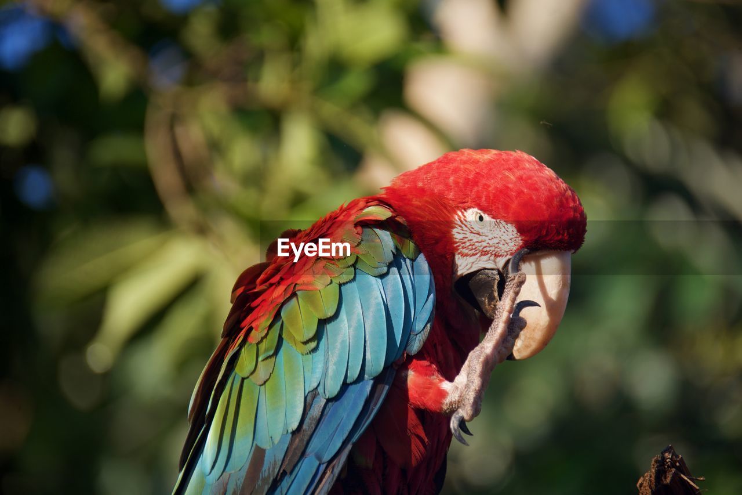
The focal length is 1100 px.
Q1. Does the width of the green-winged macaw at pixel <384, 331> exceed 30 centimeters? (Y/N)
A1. N

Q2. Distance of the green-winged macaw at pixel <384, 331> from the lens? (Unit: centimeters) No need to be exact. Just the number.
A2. 77

